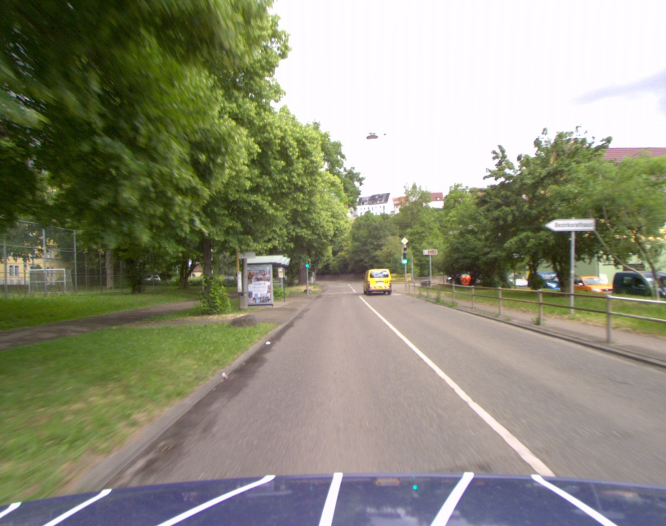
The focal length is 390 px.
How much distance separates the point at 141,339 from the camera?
410 inches

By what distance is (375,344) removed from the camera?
8698 mm

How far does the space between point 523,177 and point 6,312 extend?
20.7 meters

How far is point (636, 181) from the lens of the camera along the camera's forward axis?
441 inches

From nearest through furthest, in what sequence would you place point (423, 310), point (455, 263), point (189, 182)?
point (189, 182) < point (423, 310) < point (455, 263)

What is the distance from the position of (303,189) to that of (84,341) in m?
8.72

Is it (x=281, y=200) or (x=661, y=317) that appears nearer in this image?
(x=661, y=317)

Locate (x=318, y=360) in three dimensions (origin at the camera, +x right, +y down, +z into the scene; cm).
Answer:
(-29, 196, 766)

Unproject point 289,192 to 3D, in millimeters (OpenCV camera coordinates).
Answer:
(-1631, -2626, 14632)

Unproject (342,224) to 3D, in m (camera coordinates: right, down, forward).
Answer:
(0.71, -2.79, 28.16)

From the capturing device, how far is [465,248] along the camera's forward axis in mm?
28489

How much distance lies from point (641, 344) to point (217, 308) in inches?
519

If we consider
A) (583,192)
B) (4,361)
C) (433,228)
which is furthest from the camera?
(433,228)

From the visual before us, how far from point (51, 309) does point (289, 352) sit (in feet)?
44.0

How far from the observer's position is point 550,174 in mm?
15818

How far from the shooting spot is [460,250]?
94.3 feet

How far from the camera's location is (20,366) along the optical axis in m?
7.30

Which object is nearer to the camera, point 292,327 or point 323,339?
point 323,339

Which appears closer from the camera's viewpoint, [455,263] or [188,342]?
[188,342]

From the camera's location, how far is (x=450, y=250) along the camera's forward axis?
95.6 feet

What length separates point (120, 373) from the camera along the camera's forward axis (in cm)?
624

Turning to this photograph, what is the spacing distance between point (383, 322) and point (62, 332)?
33.5ft

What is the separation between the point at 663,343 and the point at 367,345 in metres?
5.76
